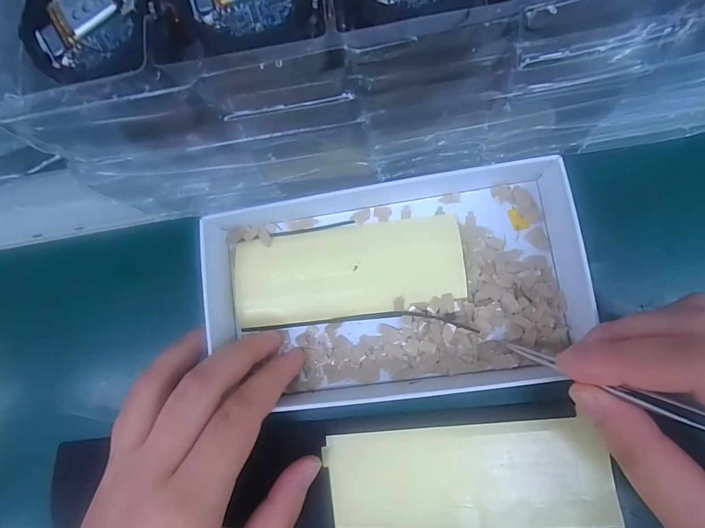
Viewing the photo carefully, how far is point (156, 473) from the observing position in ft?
0.474

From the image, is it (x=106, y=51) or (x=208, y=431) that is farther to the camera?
(x=208, y=431)

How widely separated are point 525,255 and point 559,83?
0.081 m

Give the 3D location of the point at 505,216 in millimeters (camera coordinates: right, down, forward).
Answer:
(79, -24, 190)

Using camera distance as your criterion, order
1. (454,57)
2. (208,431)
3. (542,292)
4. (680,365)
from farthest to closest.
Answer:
1. (542,292)
2. (208,431)
3. (454,57)
4. (680,365)

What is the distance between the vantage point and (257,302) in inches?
7.67

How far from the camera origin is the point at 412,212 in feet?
0.645

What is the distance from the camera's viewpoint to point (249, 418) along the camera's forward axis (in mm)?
157

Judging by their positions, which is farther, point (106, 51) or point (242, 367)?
point (242, 367)

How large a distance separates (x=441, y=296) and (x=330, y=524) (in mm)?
125

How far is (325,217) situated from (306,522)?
0.494ft

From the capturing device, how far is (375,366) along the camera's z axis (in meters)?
0.188

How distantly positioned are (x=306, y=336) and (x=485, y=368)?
0.300 ft

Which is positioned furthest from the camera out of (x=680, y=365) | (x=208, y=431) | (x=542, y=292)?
(x=542, y=292)

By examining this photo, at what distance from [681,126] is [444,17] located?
0.426 ft

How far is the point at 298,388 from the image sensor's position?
0.193 meters

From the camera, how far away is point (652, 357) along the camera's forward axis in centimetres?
11.6

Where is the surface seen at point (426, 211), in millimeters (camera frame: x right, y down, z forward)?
(39, -28, 196)

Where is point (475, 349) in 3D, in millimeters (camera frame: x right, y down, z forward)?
(61, 42, 182)

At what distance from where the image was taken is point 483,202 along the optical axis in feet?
0.632

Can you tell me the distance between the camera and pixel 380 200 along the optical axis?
0.650ft

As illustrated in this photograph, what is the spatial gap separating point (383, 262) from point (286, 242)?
5.4 cm

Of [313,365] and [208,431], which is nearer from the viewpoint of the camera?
[208,431]
